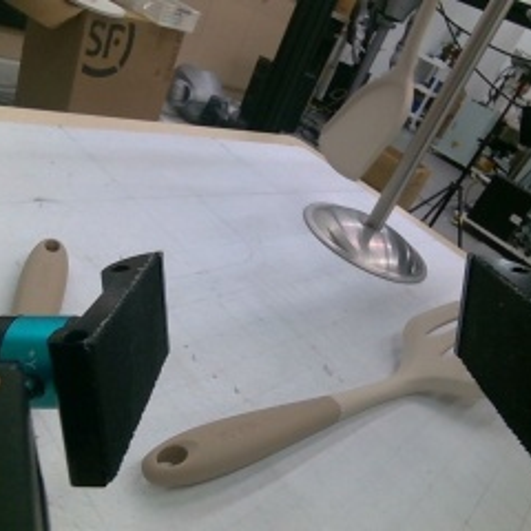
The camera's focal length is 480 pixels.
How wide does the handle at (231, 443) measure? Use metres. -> I'd put it at 0.021 metres.
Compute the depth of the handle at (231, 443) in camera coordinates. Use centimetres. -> It's 21.0 centimetres away.
